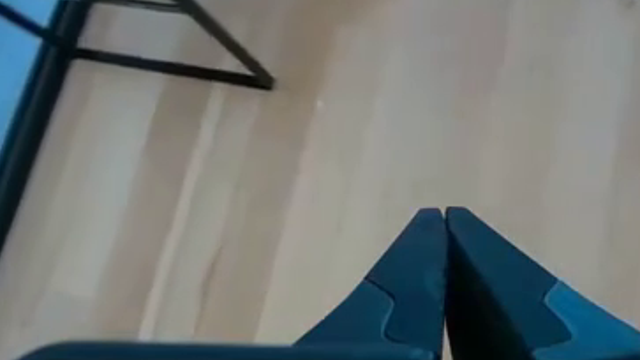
Estimate, in the real 3D scene, the distance from point <413, 18> to point <152, 120>. Roughly is fine.
24 centimetres.
Which one is closer to the lens, point <152, 120> or point <575, 226>, in this image?
Point <575, 226>.
Please compare point <78, 156> and point <464, 186> and say which is nearer to the camera.
Point <464, 186>.
